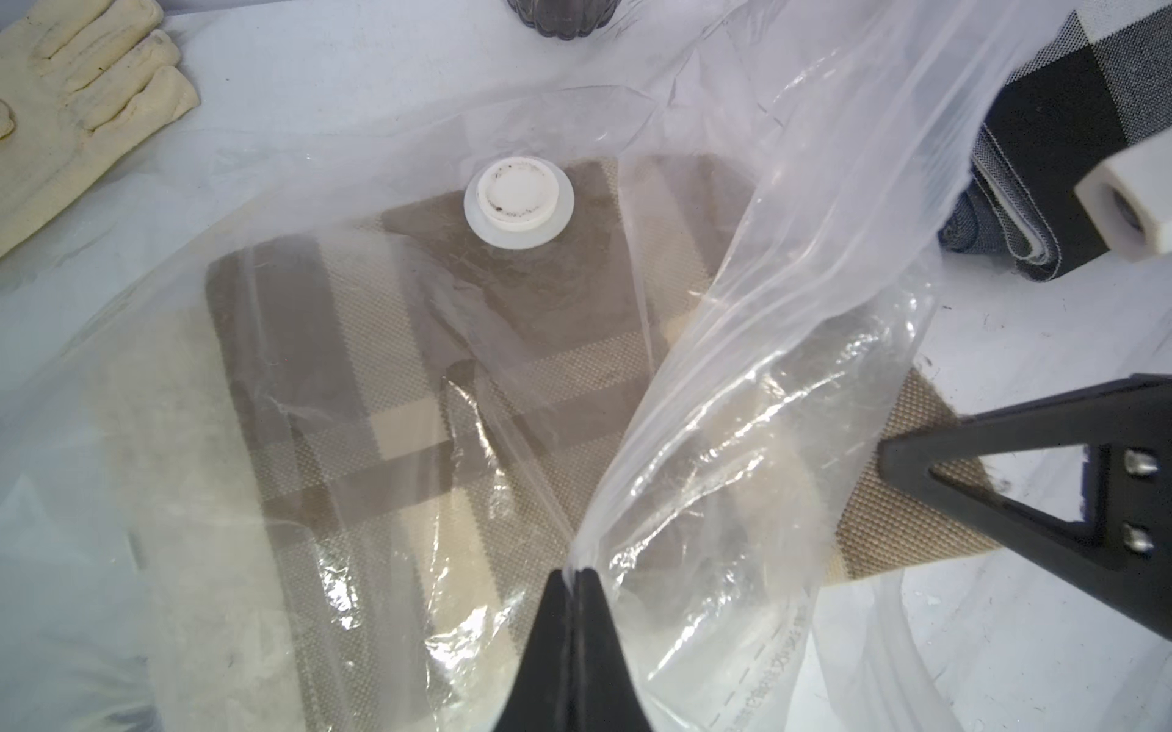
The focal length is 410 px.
1. What is the depth value of the round white valve cap?
A. 10.8 in B. 15.7 in
A
2. Ignore everything else; how wide is the round white valve cap?
A. 14.8 in B. 5.0 in C. 2.9 in D. 8.6 in
C
